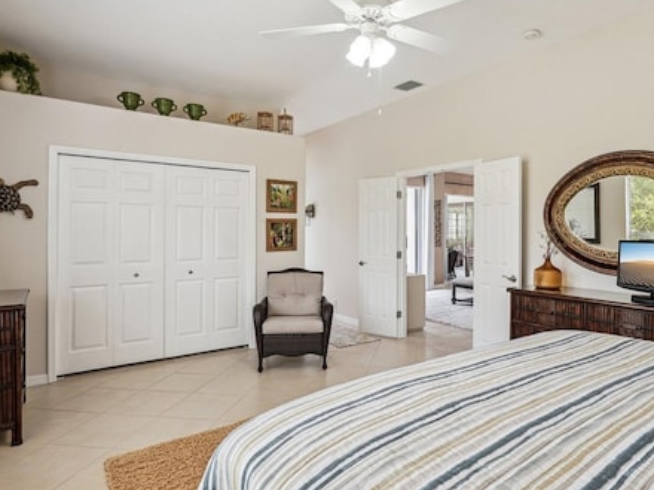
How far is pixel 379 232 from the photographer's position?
5525 mm

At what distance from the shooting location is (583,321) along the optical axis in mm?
3221

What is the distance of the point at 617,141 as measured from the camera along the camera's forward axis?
339cm

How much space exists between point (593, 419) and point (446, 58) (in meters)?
3.62

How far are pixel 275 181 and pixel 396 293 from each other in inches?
75.7

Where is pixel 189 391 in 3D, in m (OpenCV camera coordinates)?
(-1.07, 1.16, 3.79)

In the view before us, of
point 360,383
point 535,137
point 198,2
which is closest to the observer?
point 360,383

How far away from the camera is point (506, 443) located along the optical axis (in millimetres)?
1148

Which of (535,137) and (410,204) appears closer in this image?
(535,137)

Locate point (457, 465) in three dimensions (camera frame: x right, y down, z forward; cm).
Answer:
(31, 52, 106)

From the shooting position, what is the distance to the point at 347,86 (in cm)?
487

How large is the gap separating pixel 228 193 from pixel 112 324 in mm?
1634

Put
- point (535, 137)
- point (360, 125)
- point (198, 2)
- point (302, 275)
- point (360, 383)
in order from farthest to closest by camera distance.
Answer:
1. point (360, 125)
2. point (302, 275)
3. point (535, 137)
4. point (198, 2)
5. point (360, 383)

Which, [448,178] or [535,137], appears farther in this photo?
[448,178]

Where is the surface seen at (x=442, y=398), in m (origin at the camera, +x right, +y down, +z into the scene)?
(0.38, 0.49, 1.44)

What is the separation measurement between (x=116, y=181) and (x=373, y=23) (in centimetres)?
299

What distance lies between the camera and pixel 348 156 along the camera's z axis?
6.27 metres

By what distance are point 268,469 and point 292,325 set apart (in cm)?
307

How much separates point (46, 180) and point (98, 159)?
1.45 feet

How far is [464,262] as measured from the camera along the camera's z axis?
1034 cm

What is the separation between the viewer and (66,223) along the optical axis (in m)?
4.13

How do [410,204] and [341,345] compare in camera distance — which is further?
[410,204]

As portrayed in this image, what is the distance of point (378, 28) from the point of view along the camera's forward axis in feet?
7.91
